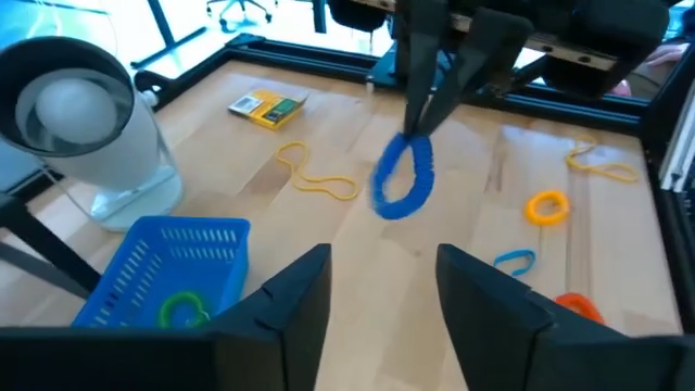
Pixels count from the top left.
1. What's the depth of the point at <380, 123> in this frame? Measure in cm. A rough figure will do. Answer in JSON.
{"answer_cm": 54}
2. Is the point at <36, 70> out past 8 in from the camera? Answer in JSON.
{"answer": true}
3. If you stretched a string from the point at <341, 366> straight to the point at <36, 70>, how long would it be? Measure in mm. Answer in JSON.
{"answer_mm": 373}
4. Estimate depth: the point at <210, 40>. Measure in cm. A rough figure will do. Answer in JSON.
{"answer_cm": 294}
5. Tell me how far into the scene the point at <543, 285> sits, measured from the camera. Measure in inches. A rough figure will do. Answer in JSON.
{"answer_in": 13}
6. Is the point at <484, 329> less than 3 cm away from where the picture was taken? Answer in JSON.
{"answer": false}
